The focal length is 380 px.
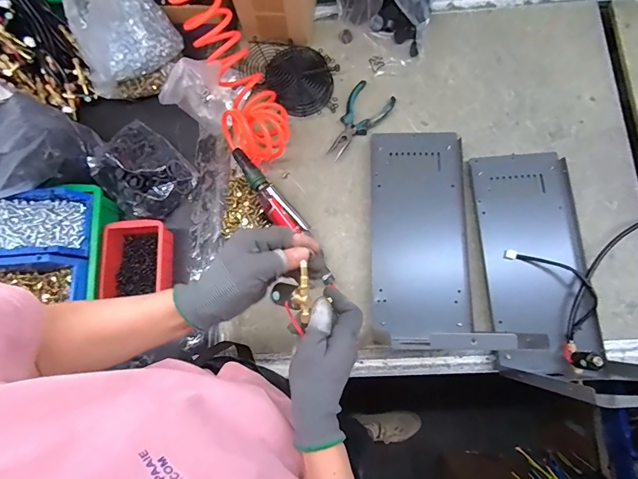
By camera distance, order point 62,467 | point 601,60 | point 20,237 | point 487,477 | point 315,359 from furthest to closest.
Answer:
1. point 487,477
2. point 601,60
3. point 20,237
4. point 315,359
5. point 62,467

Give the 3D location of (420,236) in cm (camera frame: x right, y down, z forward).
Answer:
(17.0, -0.5, 62.9)

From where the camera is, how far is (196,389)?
1.061ft

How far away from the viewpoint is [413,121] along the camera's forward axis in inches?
26.39

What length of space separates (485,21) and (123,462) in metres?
0.853

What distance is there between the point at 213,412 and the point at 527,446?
1.191 m

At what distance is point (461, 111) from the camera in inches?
26.84

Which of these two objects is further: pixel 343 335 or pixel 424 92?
pixel 424 92

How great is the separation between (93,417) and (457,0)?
33.58 inches

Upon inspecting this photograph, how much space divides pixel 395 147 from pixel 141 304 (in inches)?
18.71

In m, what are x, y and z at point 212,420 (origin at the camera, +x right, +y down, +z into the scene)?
(-0.085, 0.145, 0.302)

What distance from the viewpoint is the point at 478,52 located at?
706 mm

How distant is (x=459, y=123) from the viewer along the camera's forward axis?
67.6 centimetres

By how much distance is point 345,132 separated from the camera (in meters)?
0.667

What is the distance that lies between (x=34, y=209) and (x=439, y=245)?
645 mm

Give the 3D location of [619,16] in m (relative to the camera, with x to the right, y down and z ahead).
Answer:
(0.562, -0.416, 0.704)

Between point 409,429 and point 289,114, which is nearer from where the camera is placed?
point 289,114

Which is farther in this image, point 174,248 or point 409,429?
point 409,429

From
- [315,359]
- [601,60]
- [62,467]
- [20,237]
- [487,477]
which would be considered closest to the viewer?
[62,467]

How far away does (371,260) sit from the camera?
2.061 feet

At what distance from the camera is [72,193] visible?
0.592m

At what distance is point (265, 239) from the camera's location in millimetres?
381

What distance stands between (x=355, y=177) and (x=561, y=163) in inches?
13.74
